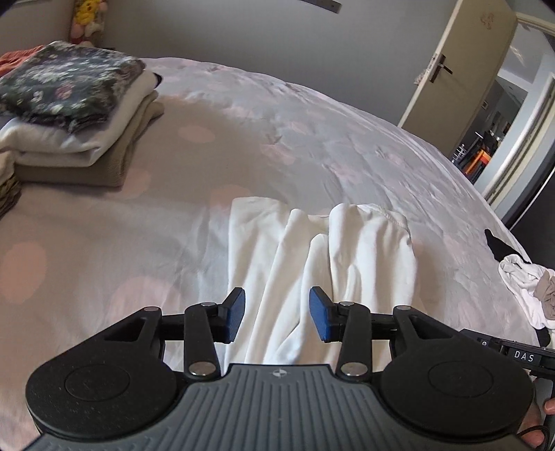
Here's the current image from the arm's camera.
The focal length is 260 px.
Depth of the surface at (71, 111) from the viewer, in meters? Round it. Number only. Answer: 0.18
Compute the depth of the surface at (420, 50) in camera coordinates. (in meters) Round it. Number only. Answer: 1.35
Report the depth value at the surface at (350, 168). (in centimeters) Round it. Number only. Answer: 52
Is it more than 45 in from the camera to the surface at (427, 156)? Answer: No
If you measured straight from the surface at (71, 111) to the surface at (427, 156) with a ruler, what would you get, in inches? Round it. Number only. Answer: 43
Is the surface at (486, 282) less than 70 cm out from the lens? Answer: Yes
